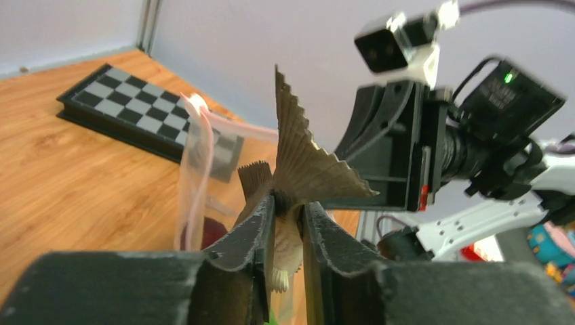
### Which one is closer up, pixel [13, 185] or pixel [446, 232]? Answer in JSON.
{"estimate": "pixel [13, 185]"}

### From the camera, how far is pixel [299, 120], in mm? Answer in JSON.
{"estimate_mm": 123}

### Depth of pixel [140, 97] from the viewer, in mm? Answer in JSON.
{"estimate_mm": 576}

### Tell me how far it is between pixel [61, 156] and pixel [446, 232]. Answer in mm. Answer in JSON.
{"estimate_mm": 632}

